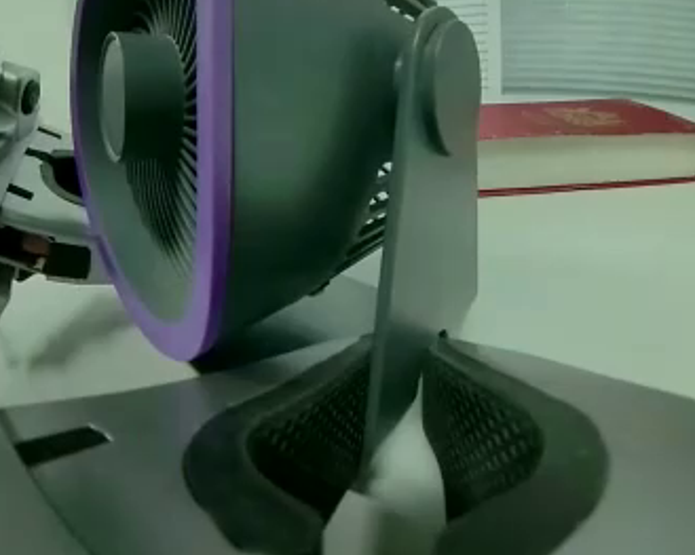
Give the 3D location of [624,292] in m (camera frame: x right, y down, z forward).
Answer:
(0.145, 0.017, 0.137)

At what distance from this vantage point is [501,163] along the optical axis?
219 mm

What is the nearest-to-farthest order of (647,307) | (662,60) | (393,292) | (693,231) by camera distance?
1. (393,292)
2. (647,307)
3. (693,231)
4. (662,60)

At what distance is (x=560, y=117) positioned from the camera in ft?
0.796

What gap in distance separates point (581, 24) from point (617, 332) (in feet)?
2.430

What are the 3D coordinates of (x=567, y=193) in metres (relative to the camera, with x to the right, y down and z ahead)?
(0.182, -0.062, 0.221)

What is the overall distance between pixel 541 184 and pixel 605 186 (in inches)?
2.44

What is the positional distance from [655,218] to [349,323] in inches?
9.11

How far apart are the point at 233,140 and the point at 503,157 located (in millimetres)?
223

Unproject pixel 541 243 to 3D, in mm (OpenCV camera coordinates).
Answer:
(125, -16, 184)

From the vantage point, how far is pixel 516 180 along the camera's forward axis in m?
0.226

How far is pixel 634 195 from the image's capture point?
0.198 metres

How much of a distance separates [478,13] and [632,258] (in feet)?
2.375

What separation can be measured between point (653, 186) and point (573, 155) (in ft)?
0.311

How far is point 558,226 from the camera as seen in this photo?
0.632 feet

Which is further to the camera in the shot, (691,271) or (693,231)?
(693,231)

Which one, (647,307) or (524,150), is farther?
(524,150)

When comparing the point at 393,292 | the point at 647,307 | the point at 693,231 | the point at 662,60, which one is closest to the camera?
the point at 393,292

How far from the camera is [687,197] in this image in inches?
6.94

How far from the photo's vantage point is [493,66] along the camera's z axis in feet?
1.912

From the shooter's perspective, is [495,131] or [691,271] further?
[495,131]

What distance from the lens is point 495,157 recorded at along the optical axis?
8.51 inches

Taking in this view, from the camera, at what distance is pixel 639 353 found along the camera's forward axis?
11.1 cm
